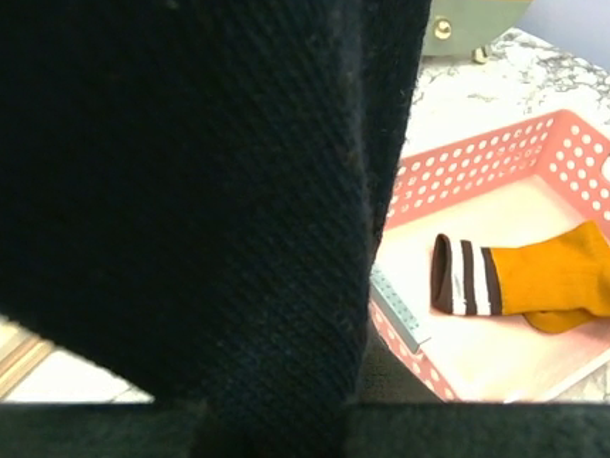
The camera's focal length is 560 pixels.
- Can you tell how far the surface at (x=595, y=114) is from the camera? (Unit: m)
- Approx. 0.656 m
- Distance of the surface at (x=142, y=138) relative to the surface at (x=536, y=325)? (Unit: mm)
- Approx. 431 mm
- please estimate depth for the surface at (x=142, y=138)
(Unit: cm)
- Approx. 5.4 cm
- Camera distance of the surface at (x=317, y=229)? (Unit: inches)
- Approx. 2.7 in
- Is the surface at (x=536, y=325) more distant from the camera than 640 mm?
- No
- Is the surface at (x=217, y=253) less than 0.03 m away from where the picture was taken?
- No
